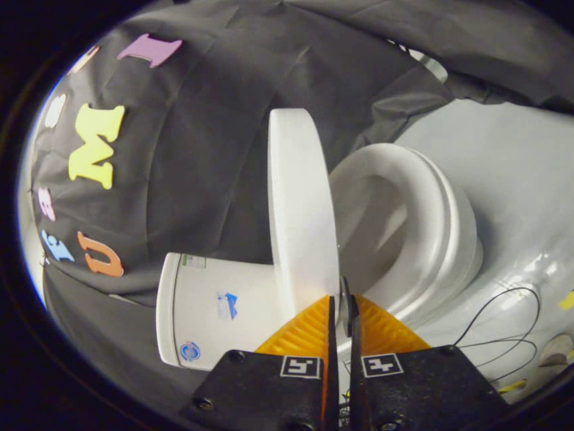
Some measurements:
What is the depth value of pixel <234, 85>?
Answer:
27.0 inches
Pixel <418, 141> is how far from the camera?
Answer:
28.2 inches
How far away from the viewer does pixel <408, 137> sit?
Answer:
30.7 inches
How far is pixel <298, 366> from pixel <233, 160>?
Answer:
36.4 inches
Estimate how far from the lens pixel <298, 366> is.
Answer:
2.5 inches
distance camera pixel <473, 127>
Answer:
18.5 inches
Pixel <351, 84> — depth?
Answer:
27.7 inches
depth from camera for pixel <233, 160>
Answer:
35.1 inches
